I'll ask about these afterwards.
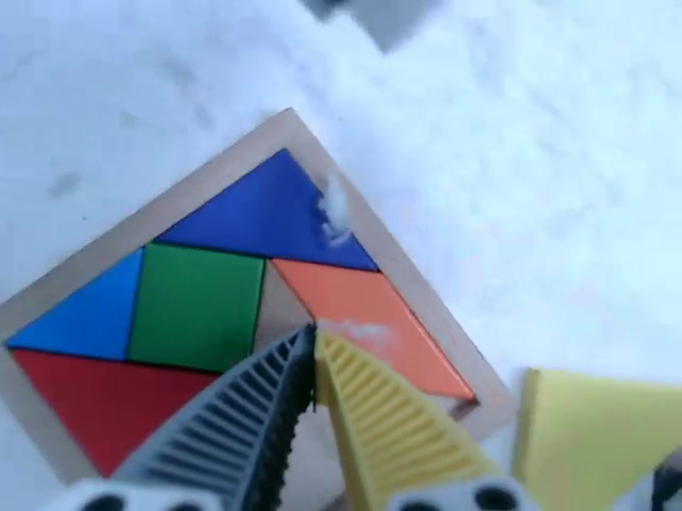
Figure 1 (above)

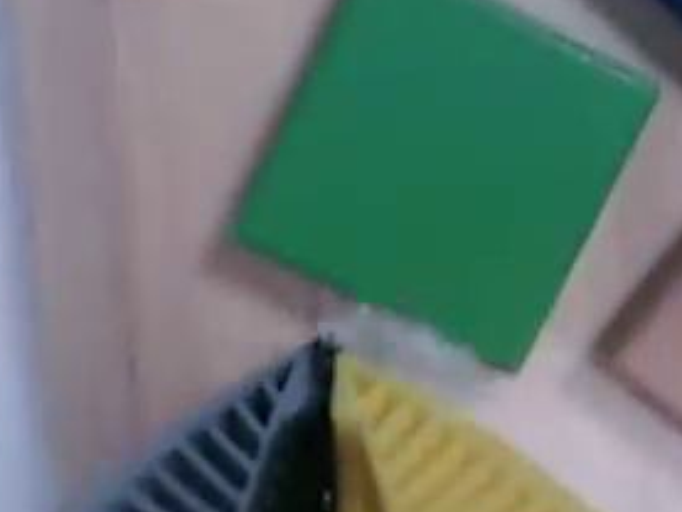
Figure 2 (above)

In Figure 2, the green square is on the right.
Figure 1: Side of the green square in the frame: left.
